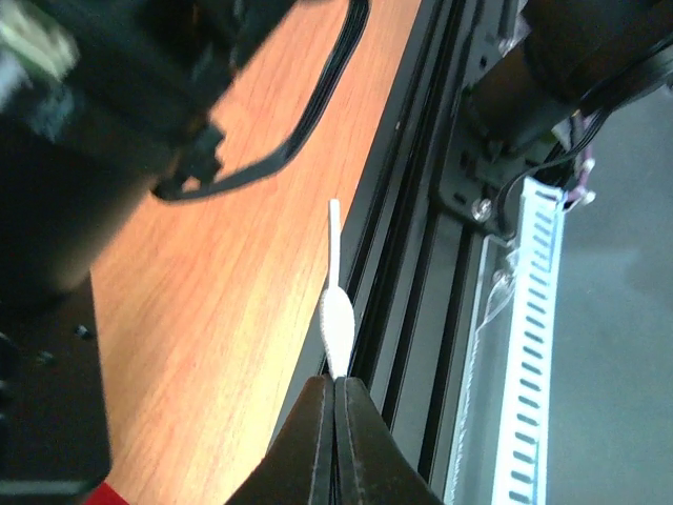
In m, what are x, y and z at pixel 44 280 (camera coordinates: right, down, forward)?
(-0.046, 0.004, 0.065)

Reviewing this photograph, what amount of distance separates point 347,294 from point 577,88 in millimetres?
178

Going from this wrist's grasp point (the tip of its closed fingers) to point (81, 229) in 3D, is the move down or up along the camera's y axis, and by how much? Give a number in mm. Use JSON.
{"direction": "up", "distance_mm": 38}

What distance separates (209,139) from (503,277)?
0.816 feet

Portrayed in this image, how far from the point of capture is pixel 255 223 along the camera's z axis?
0.738 ft

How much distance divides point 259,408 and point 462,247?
0.171m

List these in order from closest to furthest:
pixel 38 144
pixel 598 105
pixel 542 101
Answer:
pixel 38 144 < pixel 598 105 < pixel 542 101

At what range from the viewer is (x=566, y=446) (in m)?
0.260

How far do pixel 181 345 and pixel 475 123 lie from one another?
254mm

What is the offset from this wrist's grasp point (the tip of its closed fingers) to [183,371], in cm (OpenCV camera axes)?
(-6.9, 1.9, 9.2)

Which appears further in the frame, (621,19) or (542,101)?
(542,101)

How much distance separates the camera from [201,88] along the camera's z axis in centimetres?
6.1

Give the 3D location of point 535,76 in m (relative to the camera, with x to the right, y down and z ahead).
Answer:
(0.129, -0.113, 0.259)

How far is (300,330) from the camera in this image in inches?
8.50

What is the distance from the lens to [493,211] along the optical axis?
0.289 m

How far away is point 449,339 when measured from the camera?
0.834 feet

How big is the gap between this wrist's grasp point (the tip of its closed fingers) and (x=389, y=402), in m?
0.141

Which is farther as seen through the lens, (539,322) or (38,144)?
(539,322)

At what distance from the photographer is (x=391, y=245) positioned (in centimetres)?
26.1

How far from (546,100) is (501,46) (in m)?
0.139

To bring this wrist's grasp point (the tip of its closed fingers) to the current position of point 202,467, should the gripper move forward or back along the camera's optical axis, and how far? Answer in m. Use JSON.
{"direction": "forward", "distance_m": 0.082}

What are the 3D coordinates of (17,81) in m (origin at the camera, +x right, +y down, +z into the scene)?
(-0.035, -0.019, 0.045)

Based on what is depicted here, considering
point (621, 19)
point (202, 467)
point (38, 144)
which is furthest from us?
point (621, 19)

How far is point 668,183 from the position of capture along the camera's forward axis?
1.387 ft

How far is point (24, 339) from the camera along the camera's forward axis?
0.064 meters

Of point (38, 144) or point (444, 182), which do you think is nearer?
point (38, 144)

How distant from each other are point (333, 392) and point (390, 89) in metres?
0.269
